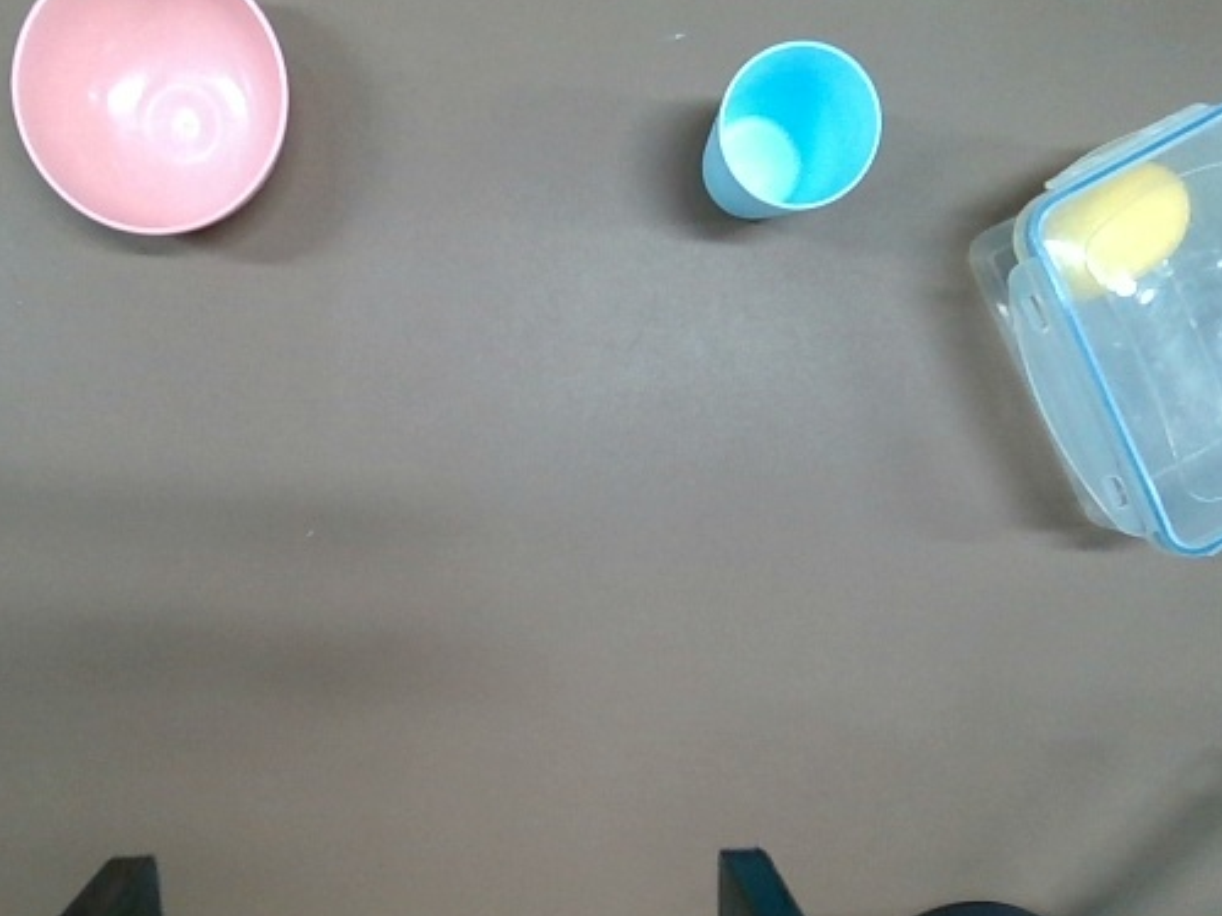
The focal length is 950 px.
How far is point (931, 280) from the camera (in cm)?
52.9
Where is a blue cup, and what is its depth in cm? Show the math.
Pixel: (797, 133)
Edges: (792, 42), (792, 211)
Size in pixels = 211 − 42 = 169 px
Actual size ≈ 8.8 cm
Depth = focal length × actual size ÷ size in pixels = 950 × 8.8 ÷ 169 = 49.5 cm
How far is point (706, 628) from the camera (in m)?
0.551
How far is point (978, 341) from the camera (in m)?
0.534
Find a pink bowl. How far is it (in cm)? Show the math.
Pixel: (148, 79)
Edges: (13, 90), (287, 90)
Size in pixels = 287 − 13 = 274 px
Actual size ≈ 13.5 cm
Depth = focal length × actual size ÷ size in pixels = 950 × 13.5 ÷ 274 = 46.8 cm
